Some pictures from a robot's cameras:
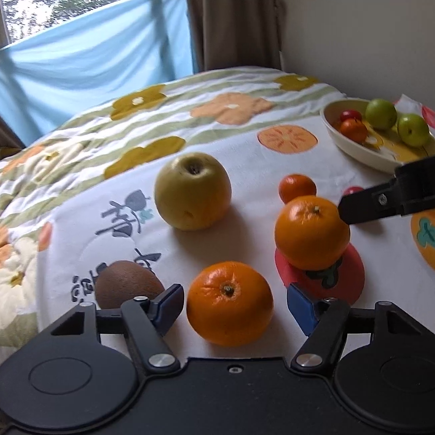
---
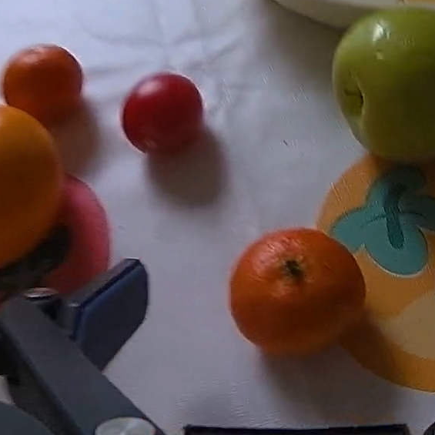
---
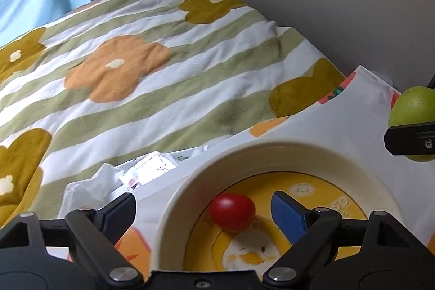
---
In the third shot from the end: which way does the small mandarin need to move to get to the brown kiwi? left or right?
left
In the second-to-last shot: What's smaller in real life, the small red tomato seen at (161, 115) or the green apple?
the small red tomato
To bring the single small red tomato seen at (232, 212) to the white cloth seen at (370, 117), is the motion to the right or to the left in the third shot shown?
right
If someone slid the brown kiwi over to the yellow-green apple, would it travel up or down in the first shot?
up
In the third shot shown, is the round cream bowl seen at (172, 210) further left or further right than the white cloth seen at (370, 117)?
left
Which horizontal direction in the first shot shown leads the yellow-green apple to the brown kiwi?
left
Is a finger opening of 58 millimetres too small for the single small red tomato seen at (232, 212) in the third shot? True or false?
false
